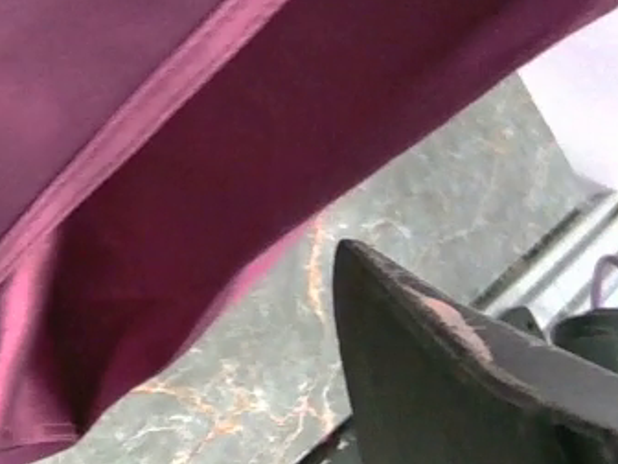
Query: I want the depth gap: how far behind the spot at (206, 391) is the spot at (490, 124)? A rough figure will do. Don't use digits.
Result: Twenty-five centimetres
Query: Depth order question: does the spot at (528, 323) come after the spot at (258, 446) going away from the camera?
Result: Yes
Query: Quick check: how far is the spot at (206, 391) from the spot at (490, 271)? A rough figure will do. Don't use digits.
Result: Twenty-seven centimetres
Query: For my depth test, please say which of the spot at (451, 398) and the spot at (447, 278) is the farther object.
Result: The spot at (447, 278)
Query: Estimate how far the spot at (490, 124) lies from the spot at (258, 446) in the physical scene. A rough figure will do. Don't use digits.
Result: Thirty-six centimetres
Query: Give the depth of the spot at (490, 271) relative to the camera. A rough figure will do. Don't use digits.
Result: Sixty-three centimetres
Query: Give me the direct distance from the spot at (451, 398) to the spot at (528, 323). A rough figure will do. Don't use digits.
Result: Fifty-six centimetres
